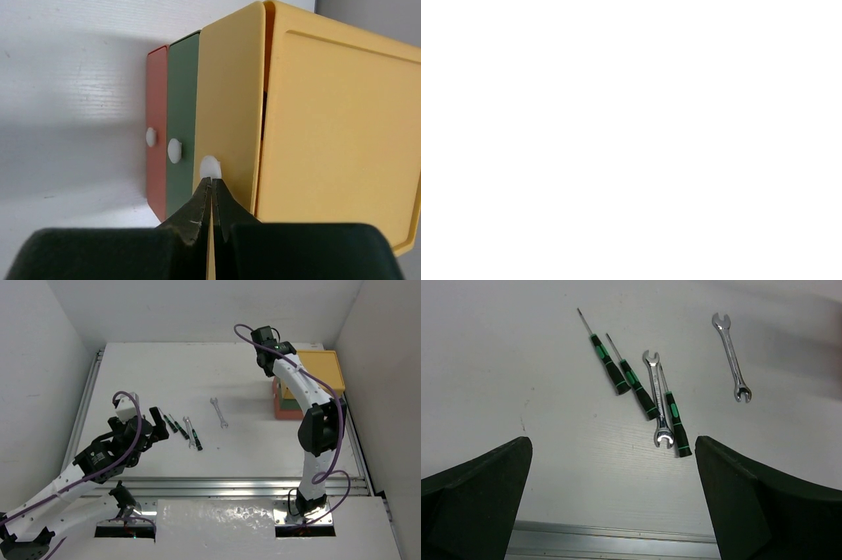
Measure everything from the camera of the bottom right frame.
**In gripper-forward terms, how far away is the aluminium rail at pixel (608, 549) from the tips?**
0.005 m.

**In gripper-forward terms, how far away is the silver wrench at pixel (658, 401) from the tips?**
0.188 m.

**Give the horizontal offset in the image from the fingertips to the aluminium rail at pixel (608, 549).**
Left 0.014 m.

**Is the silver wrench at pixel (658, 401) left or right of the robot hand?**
Right.

